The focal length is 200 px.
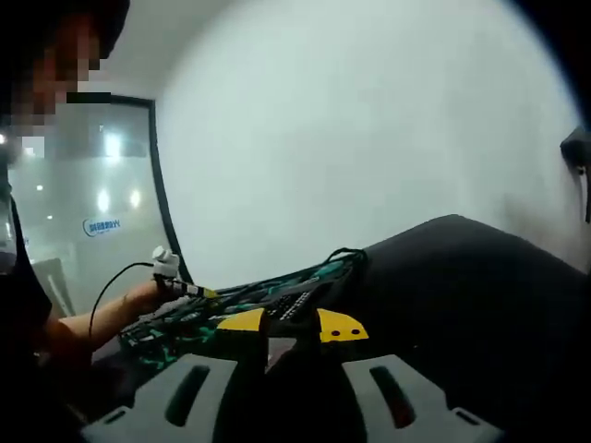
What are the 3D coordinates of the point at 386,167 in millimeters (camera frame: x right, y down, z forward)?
(250, -150, 484)

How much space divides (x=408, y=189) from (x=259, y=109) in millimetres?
590

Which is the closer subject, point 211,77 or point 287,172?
point 287,172

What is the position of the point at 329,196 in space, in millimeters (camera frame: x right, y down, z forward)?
(99, -77, 576)

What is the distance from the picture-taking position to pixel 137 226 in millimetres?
847

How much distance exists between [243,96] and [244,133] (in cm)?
17.7

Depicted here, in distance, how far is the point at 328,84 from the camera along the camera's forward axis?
51.2 cm

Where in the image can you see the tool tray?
(268, 291)

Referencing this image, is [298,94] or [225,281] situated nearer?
[298,94]

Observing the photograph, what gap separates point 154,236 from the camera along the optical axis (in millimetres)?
930

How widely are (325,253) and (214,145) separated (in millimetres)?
657

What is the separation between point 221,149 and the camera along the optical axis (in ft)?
2.478

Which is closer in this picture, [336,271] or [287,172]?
[336,271]

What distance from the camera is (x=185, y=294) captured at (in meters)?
0.401

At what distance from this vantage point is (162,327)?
0.991ft

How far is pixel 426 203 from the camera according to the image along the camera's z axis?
44.6cm

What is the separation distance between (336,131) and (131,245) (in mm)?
1130

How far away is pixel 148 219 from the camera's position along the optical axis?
0.923 m
